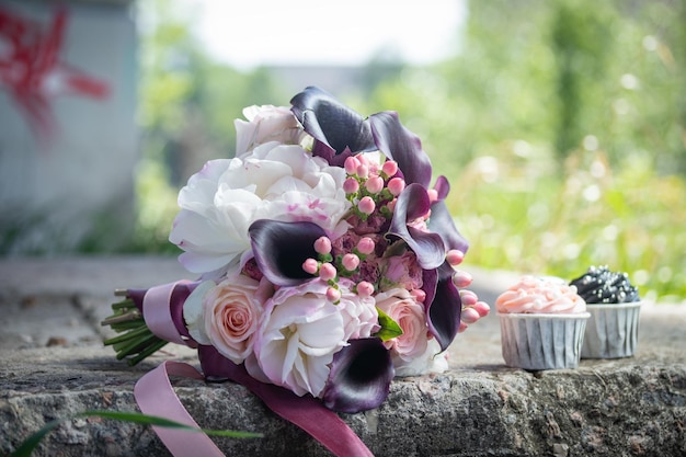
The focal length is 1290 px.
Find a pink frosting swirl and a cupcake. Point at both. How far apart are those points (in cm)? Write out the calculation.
Pink frosting swirl: at (540, 297), depth ≈ 93.4 cm
Cupcake: at (541, 323), depth ≈ 91.9 cm
Difference in the image plane ≈ 1.8 cm
Depth difference = 93.4 - 91.9 = 1.5 cm
Distance = sqrt(difference in the image plane^2 + depth difference^2) = sqrt(1.8^2 + 1.5^2) = 2.3 cm
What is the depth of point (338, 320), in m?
0.818
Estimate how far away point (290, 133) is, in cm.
90.1
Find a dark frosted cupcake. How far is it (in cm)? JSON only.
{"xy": [608, 313], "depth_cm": 97.9}
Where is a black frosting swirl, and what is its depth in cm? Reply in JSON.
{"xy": [605, 286], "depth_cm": 99.1}
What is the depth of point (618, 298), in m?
0.985
